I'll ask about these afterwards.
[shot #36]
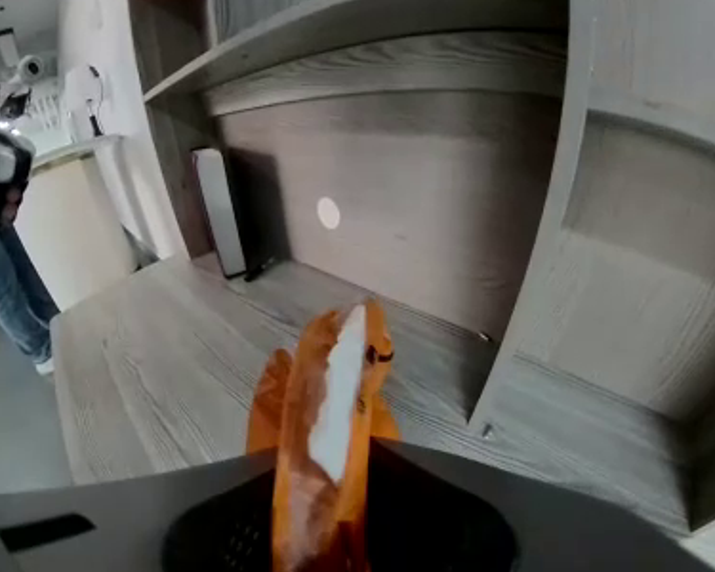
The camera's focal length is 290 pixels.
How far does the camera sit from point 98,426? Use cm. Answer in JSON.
{"result_cm": 24.8}
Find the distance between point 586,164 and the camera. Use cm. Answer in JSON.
{"result_cm": 20.4}
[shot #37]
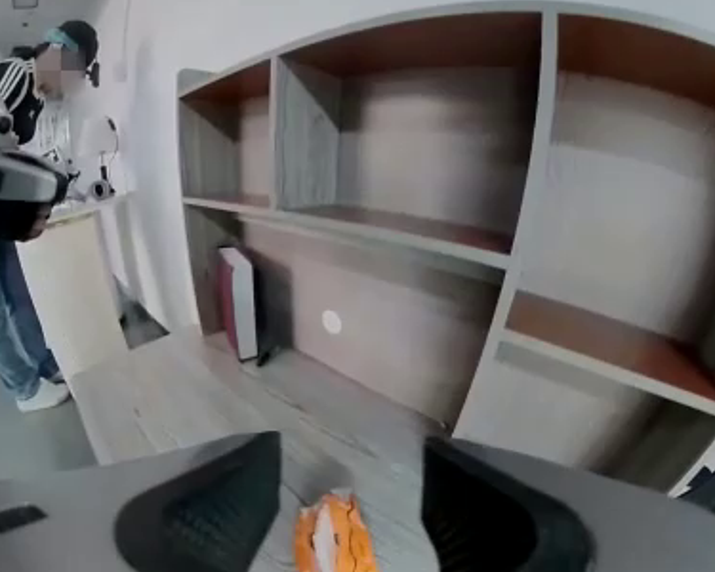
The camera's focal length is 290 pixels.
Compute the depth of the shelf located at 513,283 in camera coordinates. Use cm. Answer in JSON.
{"result_cm": 23.6}
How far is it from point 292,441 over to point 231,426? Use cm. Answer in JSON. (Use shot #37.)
{"result_cm": 11.2}
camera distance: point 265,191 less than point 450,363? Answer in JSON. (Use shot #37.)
{"result": false}
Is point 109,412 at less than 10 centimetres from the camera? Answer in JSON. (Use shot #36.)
{"result": false}
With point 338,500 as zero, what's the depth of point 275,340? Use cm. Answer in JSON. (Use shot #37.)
{"result_cm": 41.9}
